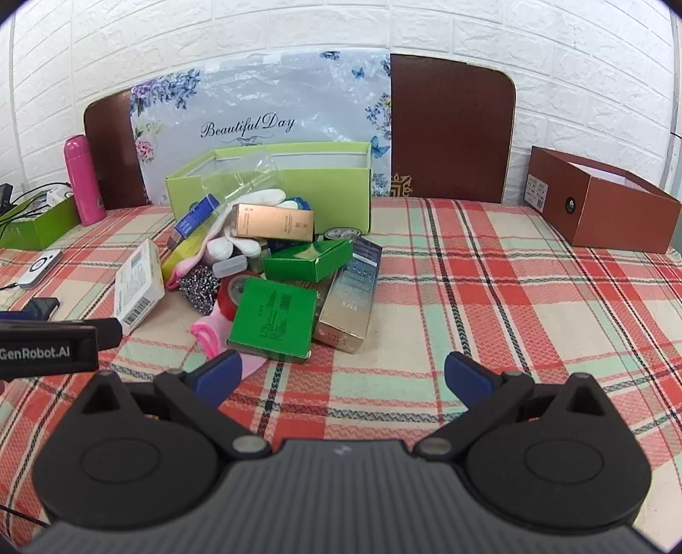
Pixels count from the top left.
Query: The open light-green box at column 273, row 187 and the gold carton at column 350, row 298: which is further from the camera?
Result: the open light-green box
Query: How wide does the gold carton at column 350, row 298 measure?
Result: 39 mm
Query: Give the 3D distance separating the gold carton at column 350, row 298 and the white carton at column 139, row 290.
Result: 204 mm
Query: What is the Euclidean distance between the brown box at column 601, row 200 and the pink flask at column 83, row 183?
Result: 915 mm
